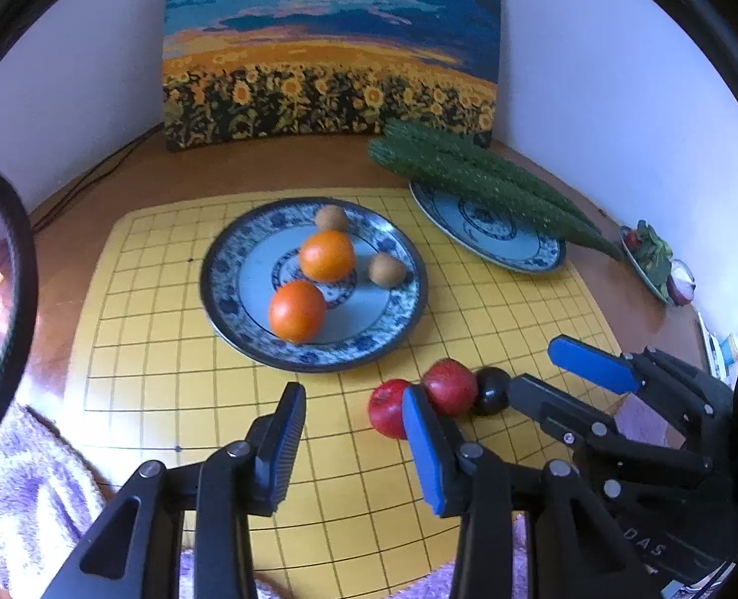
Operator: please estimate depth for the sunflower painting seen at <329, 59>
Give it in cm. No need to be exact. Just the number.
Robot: 30
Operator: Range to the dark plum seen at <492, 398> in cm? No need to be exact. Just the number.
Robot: 15
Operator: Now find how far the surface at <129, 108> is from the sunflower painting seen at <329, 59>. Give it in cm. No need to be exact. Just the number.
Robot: 29
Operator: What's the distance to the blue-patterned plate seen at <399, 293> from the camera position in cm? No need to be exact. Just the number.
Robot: 20
